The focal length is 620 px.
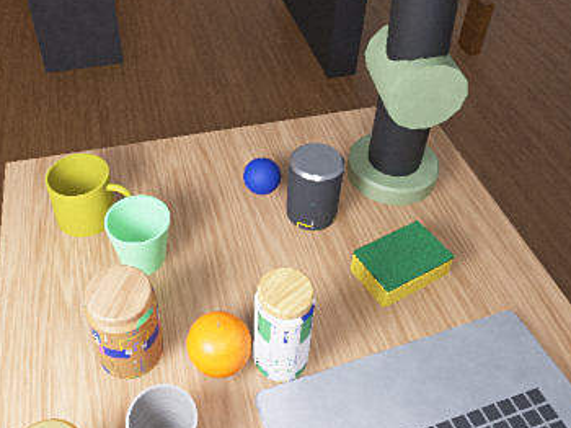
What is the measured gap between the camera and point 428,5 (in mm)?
725

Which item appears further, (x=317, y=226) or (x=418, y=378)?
(x=317, y=226)

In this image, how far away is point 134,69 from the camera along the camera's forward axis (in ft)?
7.995

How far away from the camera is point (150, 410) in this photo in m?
0.667

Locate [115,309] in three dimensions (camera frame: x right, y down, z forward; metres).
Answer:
(-0.180, 0.100, 0.651)

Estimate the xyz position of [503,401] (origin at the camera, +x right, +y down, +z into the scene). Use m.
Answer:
(0.236, 0.202, 0.739)

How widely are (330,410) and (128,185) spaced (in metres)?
0.449

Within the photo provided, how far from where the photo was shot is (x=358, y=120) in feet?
3.525

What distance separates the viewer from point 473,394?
74.3cm

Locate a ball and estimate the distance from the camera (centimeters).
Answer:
[261,175], 90.2 centimeters

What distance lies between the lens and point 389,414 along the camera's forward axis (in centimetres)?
72.0

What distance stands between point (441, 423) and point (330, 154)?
1.143ft

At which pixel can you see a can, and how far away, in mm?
(314, 185), 828 mm

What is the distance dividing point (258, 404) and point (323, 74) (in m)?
1.922

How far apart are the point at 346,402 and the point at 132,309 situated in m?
0.260

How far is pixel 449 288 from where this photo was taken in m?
0.851

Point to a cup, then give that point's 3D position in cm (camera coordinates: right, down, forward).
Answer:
(136, 227), at (-20.7, 1.9, 84.8)

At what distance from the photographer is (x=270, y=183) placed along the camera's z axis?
0.908 meters
